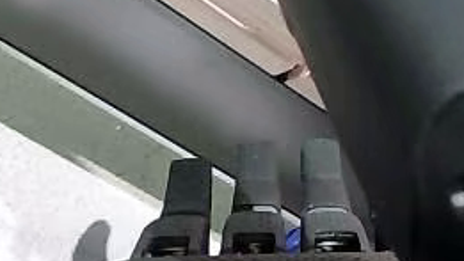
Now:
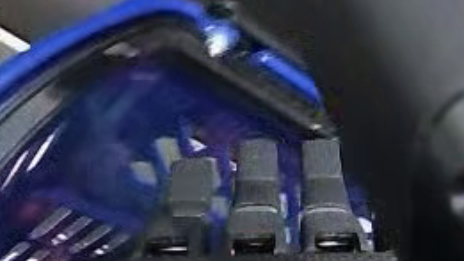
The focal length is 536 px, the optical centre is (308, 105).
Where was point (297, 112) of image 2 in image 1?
out of view
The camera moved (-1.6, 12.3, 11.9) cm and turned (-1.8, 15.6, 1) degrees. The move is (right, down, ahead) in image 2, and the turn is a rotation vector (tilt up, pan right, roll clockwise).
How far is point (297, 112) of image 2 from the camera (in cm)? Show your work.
Match in image 1: out of view, so can't triangulate
Depth ≈ 25.9 cm
